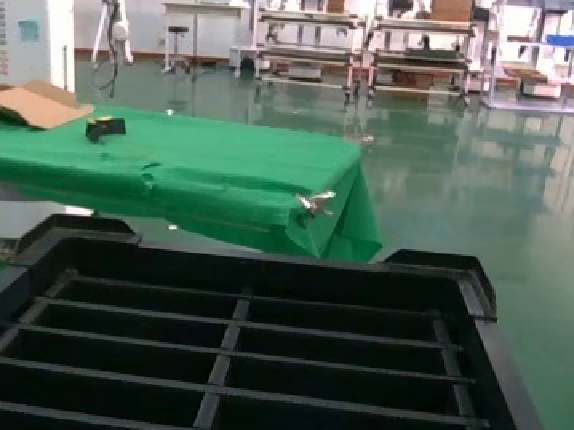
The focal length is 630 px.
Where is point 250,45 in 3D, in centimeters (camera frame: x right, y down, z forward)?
(-37.7, -172.3, 633.7)

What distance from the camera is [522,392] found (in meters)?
0.327

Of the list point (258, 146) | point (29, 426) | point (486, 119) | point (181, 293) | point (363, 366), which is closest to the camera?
point (29, 426)

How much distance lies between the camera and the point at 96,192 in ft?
3.798

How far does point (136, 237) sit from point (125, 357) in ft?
0.398

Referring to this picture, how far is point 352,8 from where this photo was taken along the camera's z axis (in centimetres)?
636.1

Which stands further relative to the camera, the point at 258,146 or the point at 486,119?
the point at 486,119

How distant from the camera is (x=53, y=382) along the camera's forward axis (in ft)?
1.166

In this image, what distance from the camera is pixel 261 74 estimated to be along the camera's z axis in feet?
20.653

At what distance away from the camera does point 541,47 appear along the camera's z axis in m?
5.950

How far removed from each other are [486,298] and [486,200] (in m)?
3.318

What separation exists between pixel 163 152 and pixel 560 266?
84.11 inches

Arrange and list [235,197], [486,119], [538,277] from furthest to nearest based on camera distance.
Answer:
[486,119]
[538,277]
[235,197]

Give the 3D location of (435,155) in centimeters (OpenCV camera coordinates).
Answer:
(103.1, -41.3, 441.2)

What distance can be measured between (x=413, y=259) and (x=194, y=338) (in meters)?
0.172

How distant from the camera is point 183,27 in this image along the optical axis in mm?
6360

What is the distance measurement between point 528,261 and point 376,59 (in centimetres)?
368.0

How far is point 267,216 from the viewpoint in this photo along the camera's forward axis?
106.7 centimetres

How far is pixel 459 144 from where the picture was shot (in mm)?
4767

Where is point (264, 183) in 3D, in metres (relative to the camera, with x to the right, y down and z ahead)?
(-0.042, -0.059, 1.155)

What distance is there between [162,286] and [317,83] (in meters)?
5.953

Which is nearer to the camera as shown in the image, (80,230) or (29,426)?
(29,426)

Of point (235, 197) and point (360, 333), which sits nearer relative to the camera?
point (360, 333)
